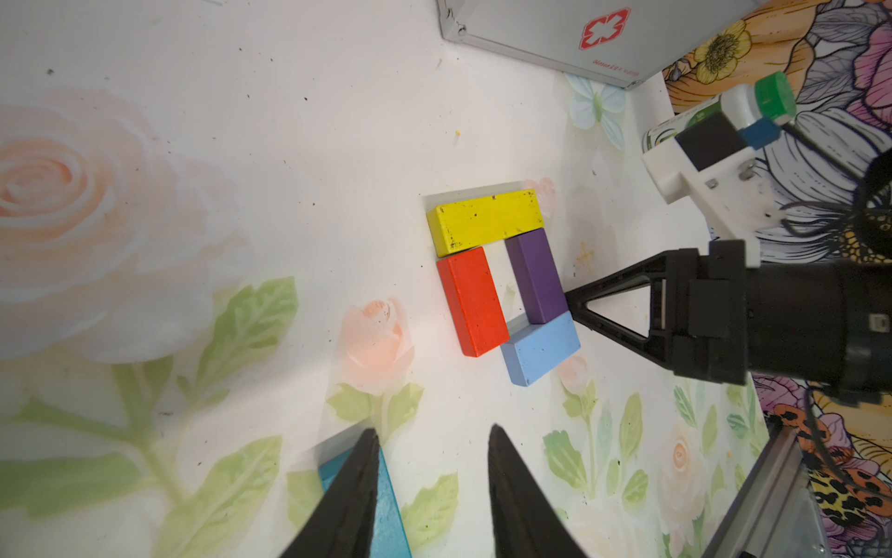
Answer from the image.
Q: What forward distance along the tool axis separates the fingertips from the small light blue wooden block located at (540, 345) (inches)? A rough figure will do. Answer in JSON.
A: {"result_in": 4}
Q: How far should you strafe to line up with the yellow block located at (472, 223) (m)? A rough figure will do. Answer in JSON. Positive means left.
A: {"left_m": -0.02}
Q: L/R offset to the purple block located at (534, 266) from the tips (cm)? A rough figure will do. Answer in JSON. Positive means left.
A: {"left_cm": -7}
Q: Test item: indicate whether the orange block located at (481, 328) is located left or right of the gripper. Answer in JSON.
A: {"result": "right"}
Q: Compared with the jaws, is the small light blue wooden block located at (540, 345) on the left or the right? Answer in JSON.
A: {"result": "right"}
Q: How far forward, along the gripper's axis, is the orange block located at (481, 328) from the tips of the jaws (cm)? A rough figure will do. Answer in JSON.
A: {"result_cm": 10}
